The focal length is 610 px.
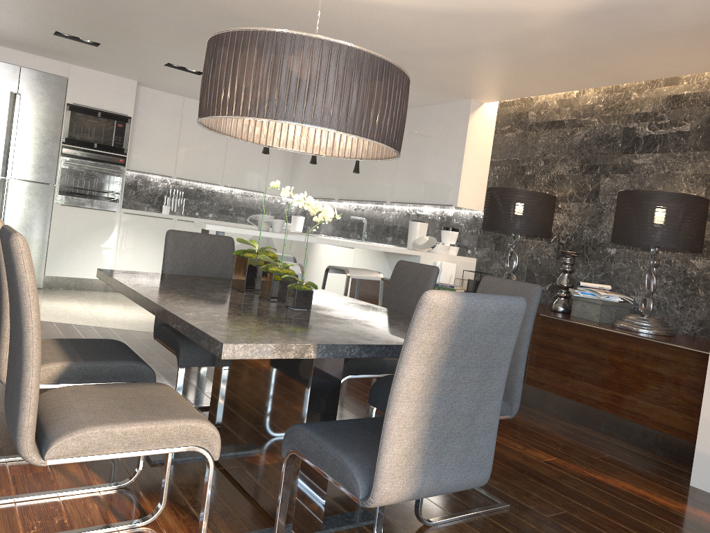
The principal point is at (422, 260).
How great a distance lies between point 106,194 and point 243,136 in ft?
17.5

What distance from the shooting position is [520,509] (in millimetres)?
2621

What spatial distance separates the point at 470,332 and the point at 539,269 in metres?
3.97

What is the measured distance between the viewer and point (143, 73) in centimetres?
670

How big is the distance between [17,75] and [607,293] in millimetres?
6329

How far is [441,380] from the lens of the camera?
155cm

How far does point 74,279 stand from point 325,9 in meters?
4.86

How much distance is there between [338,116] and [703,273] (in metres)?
3.18

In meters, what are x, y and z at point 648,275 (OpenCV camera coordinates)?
(1.58, 0.10, 4.24)

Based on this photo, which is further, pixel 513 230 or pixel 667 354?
pixel 513 230

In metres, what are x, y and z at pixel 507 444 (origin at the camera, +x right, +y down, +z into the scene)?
(0.49, 1.05, 3.49)

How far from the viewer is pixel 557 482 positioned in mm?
2996

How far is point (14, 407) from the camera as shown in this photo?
1523 mm

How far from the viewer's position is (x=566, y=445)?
362cm

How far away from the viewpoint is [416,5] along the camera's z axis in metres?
3.71

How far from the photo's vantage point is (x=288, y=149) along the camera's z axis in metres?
2.82

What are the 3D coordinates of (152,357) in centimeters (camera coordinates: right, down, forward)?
(-193, 70, 437)

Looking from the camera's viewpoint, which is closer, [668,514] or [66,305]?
[668,514]

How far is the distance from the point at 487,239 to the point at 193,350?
3.63 meters

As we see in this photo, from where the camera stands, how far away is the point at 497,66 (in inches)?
185

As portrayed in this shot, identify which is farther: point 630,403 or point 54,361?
point 630,403

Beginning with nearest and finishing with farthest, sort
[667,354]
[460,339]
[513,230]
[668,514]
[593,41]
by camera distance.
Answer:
[460,339]
[668,514]
[667,354]
[593,41]
[513,230]

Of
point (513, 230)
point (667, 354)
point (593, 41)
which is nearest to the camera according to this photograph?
point (667, 354)
